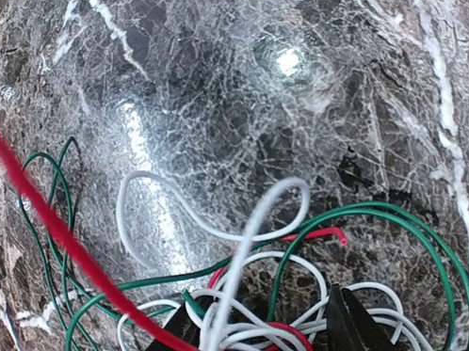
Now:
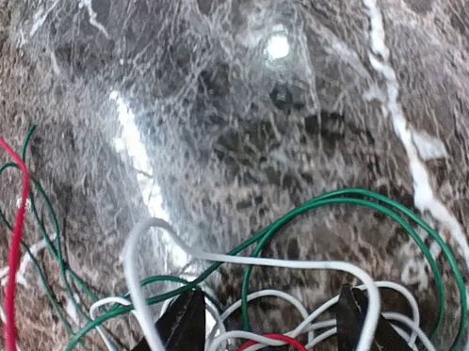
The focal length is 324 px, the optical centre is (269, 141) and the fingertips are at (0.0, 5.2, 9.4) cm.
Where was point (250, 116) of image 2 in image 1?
[315, 190]
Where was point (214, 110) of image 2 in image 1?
[275, 180]
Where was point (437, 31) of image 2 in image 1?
out of view
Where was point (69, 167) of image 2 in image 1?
[103, 221]
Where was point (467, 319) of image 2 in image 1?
out of view
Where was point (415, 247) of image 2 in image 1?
[466, 320]
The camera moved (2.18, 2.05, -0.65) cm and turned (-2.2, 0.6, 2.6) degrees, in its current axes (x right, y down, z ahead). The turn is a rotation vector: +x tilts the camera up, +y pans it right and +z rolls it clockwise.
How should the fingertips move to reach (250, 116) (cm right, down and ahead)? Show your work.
In image 1: (315, 190)
Lens distortion: small
Corrected for the turn = (315, 190) rotated by (2.2, -0.6, -2.6) degrees = (313, 175)
Parallax in x = 313 - 250 = 63 px
Pixels from centre = 313 - 269 = 44 px
Depth = (focal length * move right - pixels from centre * move ahead) / parallax = (324 * 2.18 - 44 * (-0.65)) / 63 = (706.32 - (-28.6)) / 63 = 734.92 / 63 = 11.7 cm
Right of the camera = (x - centre x) * depth / focal length = (250 - 269) * 11.7 / 324 = -0.7 cm
Down from the camera = (y - centre y) * depth / focal length = (116 - 141) * 11.7 / 324 = -0.9 cm
From the fingertips = (right, down, depth) - fingertips = (-0.7, -0.9, 11.7) - (0.0, 5.2, 9.4) = (-0.7, -6.1, 2.3) cm
Between the fingers? no
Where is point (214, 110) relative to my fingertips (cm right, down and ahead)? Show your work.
In image 1: (275, 180)
Lens distortion: small
Corrected for the turn = (275, 180) rotated by (2.2, -0.6, -2.6) degrees = (273, 167)
Parallax in x = 273 - 214 = 59 px
Pixels from centre = 273 - 269 = 4 px
Depth = (focal length * move right - pixels from centre * move ahead) / parallax = (324 * 2.18 - 4 * (-0.65)) / 59 = (706.32 - (-2.6)) / 59 = 708.92 / 59 = 12.0 cm
Right of the camera = (x - centre x) * depth / focal length = (214 - 269) * 12.0 / 324 = -2.0 cm
Down from the camera = (y - centre y) * depth / focal length = (110 - 141) * 12.0 / 324 = -1.1 cm
From the fingertips = (right, down, depth) - fingertips = (-2.0, -1.1, 12.0) - (0.0, 5.2, 9.4) = (-2.0, -6.3, 2.6) cm
Between the fingers? no
